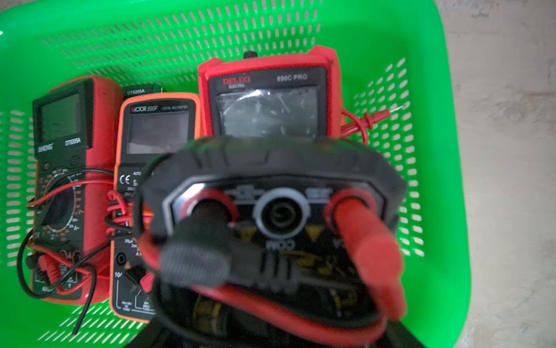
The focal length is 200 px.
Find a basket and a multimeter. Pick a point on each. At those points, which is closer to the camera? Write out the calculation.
Basket: pixel (134, 41), depth: about 17.5 cm
Multimeter: pixel (265, 96), depth: about 10.4 cm
Compare the depths: 10.4 < 17.5
Answer: multimeter
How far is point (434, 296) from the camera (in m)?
0.12
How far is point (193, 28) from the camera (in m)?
0.17
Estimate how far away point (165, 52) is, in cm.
18.7
